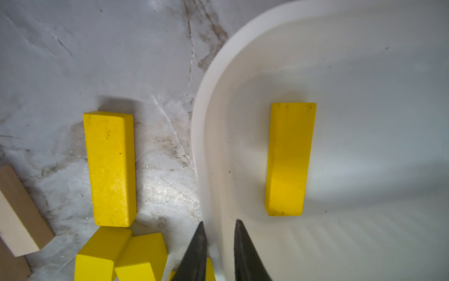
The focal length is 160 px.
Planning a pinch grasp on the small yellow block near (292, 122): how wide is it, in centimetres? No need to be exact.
About 3 centimetres
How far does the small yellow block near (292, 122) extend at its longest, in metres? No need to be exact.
About 0.09 metres
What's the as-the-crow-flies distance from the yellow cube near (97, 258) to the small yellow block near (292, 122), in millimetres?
About 180 millimetres
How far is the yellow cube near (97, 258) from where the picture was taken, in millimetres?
About 124 millimetres
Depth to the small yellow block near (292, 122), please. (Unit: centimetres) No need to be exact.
About 12 centimetres
